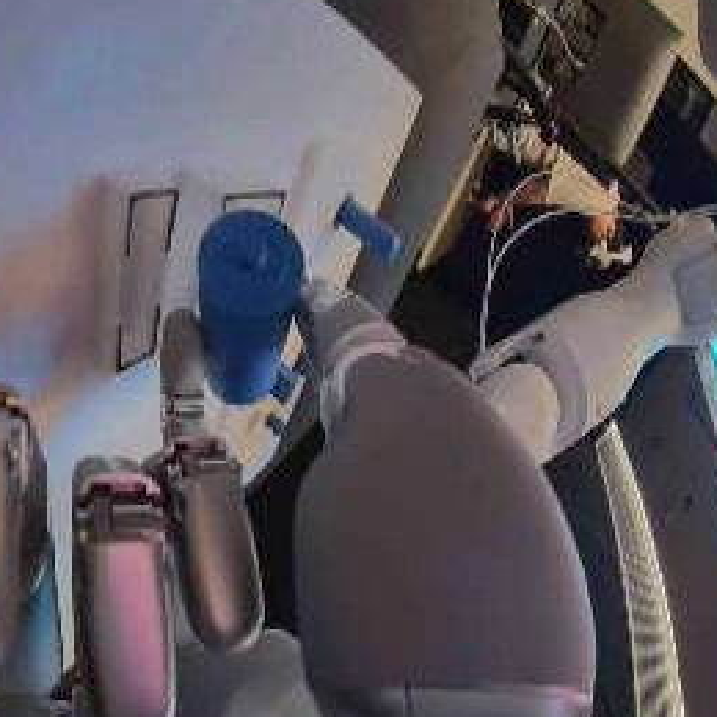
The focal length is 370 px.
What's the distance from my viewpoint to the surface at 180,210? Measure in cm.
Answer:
Somewhere near 10.7 centimetres.
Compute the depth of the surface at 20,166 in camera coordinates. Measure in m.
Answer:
0.062 metres, roughly.
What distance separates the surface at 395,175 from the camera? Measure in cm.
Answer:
Approximately 34.7 centimetres.
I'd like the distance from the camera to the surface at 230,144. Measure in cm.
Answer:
I'd estimate 13.3 centimetres.
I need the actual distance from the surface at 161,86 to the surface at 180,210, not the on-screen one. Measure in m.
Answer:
About 0.033 metres apart.
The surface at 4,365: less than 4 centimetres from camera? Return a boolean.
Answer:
false
